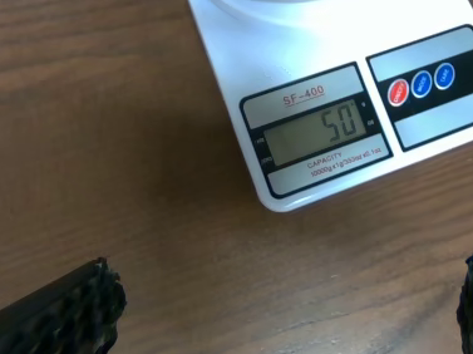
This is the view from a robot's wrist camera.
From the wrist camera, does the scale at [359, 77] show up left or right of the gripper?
Hmm, right.
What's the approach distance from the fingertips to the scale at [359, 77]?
145 mm forward.
